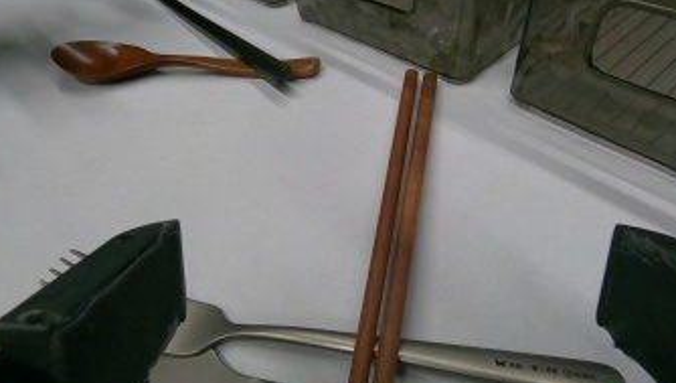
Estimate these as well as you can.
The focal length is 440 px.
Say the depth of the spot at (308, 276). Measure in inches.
6.8
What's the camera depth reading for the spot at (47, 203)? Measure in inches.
8.8
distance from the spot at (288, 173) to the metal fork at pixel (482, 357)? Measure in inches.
4.7
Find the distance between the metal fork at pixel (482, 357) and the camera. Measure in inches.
5.5
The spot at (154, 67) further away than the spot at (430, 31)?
yes
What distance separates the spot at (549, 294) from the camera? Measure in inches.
6.0
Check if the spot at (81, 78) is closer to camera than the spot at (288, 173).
no
